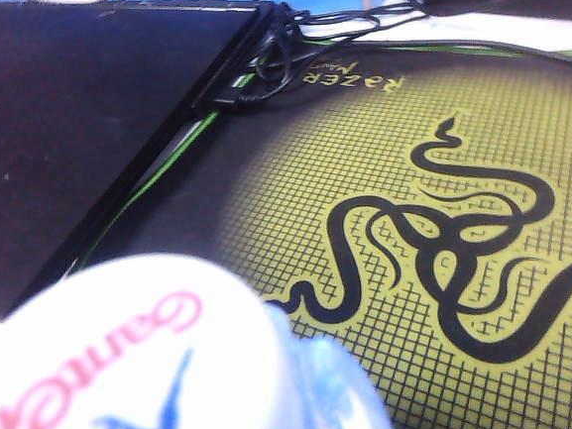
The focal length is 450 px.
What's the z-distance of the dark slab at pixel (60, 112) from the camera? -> 263 mm
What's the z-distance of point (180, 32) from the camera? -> 305 mm
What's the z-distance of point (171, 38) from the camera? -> 302 mm
